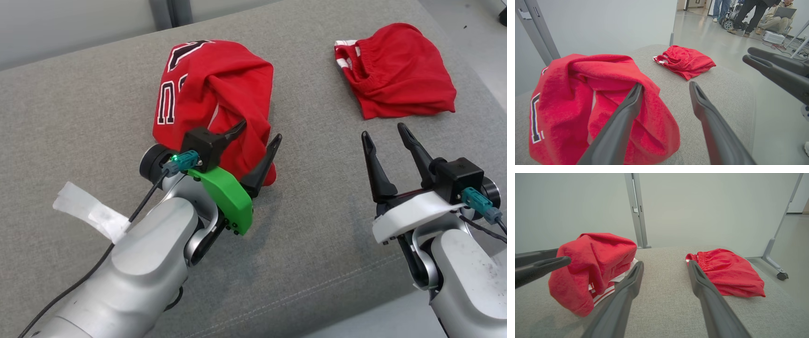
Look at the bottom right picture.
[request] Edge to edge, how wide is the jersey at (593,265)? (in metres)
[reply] approx. 0.153 meters
